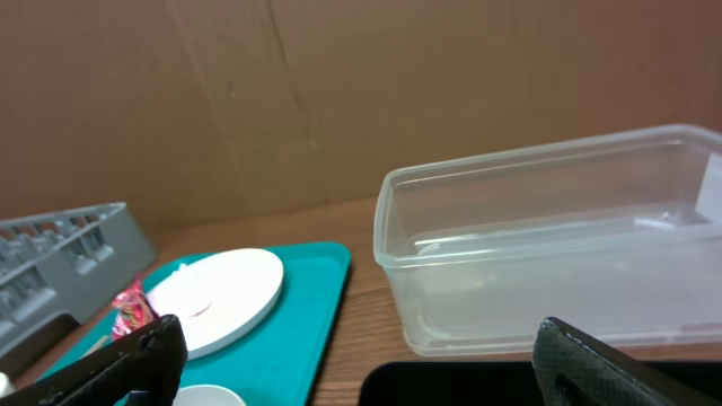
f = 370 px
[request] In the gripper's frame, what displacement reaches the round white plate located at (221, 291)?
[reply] You'd move 6.9 inches left, 8.9 inches down and 11.9 inches forward.
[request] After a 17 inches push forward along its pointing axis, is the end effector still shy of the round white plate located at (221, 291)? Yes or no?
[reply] No.
